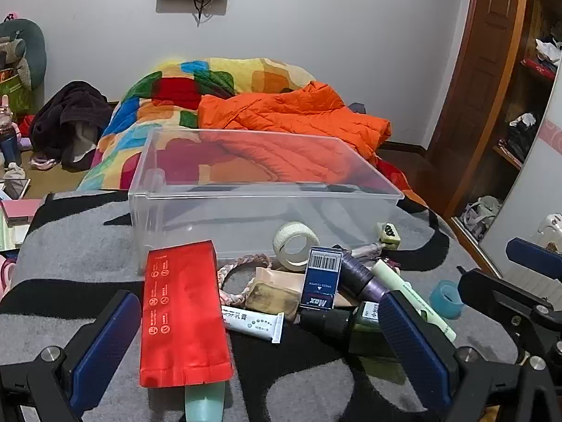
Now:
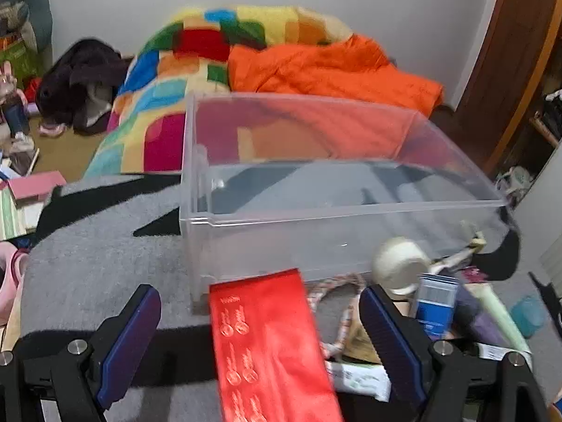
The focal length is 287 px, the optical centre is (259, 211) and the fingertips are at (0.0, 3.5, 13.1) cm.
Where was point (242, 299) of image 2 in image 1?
[168, 256]
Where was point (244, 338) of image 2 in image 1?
[165, 278]
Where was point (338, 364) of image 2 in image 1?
[238, 309]
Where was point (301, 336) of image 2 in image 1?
[204, 278]
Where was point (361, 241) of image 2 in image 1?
[267, 224]
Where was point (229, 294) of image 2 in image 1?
[160, 254]
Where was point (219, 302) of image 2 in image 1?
[153, 258]
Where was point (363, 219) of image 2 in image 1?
[268, 202]
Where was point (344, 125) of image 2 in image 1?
[289, 158]
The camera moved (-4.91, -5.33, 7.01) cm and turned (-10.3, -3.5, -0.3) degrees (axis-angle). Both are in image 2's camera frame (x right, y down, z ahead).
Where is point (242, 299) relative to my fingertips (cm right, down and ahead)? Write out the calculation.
Same point in image 1: (168, 256)
Lens distortion: small
Corrected for the turn = (168, 256) rotated by (10.3, 3.5, 0.3) degrees = (188, 203)
Disparity in y = 203 - 299 = -96 px
Pixels from centre = 203 - 211 = -8 px
Depth = (focal length × move down - pixels from centre × move ahead) / disparity = (287 × (-5.33) - (-8) × 7.01) / (-96) = (-1529.71 - (-56.08)) / (-96) = -1473.63 / (-96) = 15.4 cm
Right of the camera = (x - centre x) × depth / focal length = (242 - 259) × 15.4 / 287 = -0.9 cm
Down from the camera = (y - centre y) × depth / focal length = (299 - 211) × 15.4 / 287 = 4.7 cm
Offset = (right, down, depth) - fingertips = (-0.9, 4.7, 15.4) - (0.0, 3.5, 13.1) = (-0.9, 1.2, 2.3) cm
Would closing now pinch that exact spot? no
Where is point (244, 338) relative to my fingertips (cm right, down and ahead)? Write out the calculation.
Same point in image 1: (165, 278)
Lens distortion: small
Corrected for the turn = (165, 278) rotated by (10.3, 3.5, 0.3) degrees = (186, 224)
Disparity in y = 224 - 338 = -114 px
Pixels from centre = 224 - 211 = 13 px
Depth = (focal length × move down - pixels from centre × move ahead) / disparity = (287 × (-5.33) - 13 × 7.01) / (-114) = (-1529.71 - 91.13) / (-114) = -1620.84 / (-114) = 14.2 cm
Right of the camera ≈ -0.8 cm
Down from the camera ≈ 6.7 cm
Offset = (right, down, depth) - fingertips = (-0.8, 6.7, 14.2) - (0.0, 3.5, 13.1) = (-0.8, 3.2, 1.1) cm
Would closing now pinch that exact spot? no
